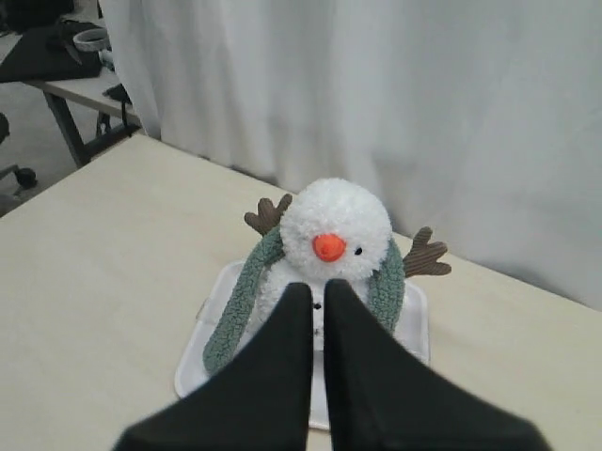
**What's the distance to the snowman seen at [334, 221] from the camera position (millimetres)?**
417 mm from the camera.

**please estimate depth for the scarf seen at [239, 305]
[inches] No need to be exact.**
Its depth is about 19 in.

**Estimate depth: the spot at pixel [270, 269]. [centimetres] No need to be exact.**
Depth: 48 cm.

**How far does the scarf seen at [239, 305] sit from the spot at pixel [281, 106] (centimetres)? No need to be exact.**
They're about 31 cm apart.

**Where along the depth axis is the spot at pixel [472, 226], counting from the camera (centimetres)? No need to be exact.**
Looks like 60 cm.

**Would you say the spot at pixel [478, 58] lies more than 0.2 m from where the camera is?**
yes

